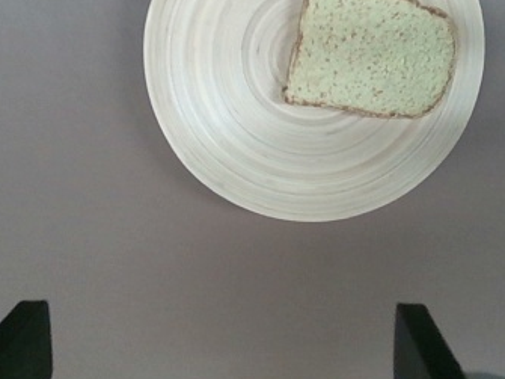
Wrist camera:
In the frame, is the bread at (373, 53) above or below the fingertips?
Above
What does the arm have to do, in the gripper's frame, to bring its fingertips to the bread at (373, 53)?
Right: 112 mm, up: 87 mm, forward: 371 mm
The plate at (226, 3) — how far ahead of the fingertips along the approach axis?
Approx. 372 mm
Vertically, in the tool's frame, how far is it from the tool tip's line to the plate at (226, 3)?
Up: 131 mm
